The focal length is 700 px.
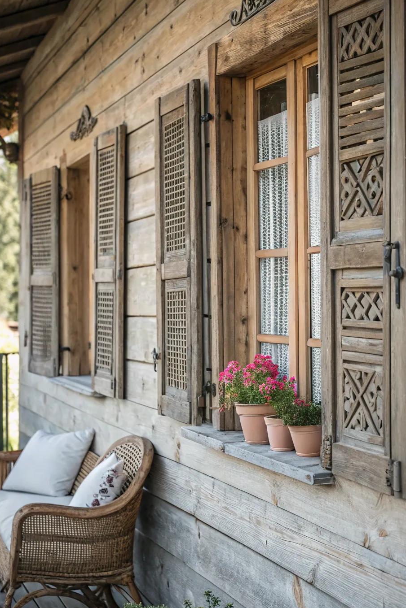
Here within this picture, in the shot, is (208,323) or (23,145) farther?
(23,145)

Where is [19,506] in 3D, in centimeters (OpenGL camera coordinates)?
(-96, -106, -368)

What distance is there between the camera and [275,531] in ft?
7.63

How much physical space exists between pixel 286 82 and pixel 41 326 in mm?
3324

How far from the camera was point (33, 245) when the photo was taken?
5.46 meters

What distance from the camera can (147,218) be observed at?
3456 mm

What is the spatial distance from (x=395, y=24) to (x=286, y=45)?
26.6 inches

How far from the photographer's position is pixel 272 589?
2334 mm

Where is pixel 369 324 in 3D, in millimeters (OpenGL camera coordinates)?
(441, -54, -1843)

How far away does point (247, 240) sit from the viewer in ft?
8.86

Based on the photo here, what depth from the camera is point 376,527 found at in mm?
1863

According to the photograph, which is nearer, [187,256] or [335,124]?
[335,124]

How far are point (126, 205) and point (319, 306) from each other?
5.51 feet

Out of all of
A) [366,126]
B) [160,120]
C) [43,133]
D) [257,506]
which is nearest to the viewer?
[366,126]

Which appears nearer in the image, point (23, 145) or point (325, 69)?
point (325, 69)

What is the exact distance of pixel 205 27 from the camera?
283 centimetres

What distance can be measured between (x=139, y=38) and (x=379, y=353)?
239cm

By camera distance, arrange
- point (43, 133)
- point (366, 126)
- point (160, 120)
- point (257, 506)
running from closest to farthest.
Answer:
point (366, 126)
point (257, 506)
point (160, 120)
point (43, 133)

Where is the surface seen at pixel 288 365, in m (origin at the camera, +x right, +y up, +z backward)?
(0.30, -0.22, -2.49)

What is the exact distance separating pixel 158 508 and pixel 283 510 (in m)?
1.08

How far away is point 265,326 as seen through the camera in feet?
8.64

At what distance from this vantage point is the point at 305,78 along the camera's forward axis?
7.83 ft

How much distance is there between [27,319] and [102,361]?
6.42 feet
